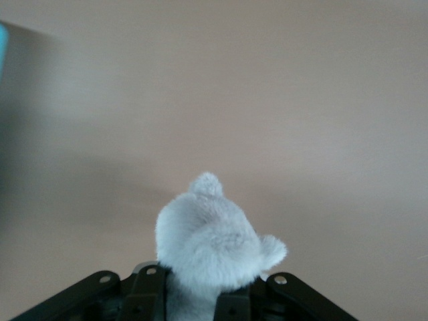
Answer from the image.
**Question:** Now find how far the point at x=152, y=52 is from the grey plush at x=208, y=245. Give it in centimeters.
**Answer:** About 27.8cm apart.

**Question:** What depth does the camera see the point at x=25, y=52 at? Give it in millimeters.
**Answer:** Looks like 307mm.

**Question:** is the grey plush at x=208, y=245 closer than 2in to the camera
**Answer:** no

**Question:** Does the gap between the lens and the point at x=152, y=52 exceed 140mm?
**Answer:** yes

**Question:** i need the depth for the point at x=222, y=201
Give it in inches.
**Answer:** Looks like 5.7in.

